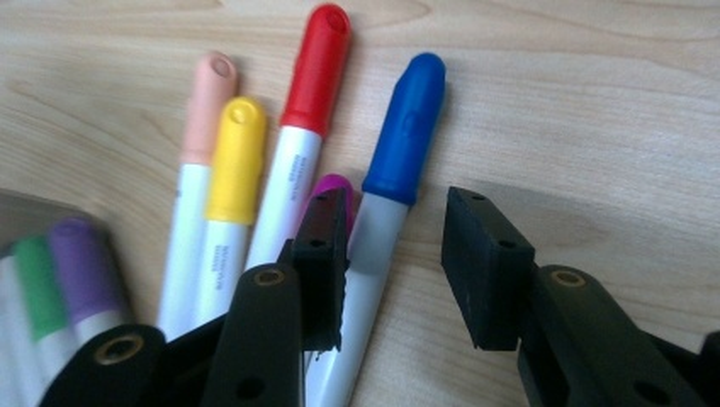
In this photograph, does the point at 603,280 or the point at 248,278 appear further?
the point at 603,280

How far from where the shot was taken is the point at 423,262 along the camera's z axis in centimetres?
11.7

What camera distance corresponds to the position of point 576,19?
111 mm

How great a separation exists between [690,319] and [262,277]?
0.105 metres

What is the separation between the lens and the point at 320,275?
0.238ft

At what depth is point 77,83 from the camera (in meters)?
0.194

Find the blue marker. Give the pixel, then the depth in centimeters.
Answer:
[391,178], 10.9 centimeters

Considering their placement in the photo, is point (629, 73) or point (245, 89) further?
point (245, 89)

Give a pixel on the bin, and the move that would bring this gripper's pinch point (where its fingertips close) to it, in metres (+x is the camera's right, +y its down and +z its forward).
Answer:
[34, 223], offset (-0.148, 0.002, 0.045)

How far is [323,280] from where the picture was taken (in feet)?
0.239

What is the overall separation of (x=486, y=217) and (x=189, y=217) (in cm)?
10.6

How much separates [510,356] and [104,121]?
204 millimetres

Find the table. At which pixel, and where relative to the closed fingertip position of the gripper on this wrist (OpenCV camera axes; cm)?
(596,102), offset (6.0, -3.6, -0.6)

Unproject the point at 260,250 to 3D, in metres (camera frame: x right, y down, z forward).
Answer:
(-0.033, 0.016, 0.123)

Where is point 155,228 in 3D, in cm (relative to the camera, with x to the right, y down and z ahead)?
(-8.8, 1.1, 15.9)

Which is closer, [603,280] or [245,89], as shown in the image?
[603,280]

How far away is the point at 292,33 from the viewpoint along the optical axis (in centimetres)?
14.9

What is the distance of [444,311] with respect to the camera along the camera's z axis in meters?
0.113

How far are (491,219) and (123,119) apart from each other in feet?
0.587

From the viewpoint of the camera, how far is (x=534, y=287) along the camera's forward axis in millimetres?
69
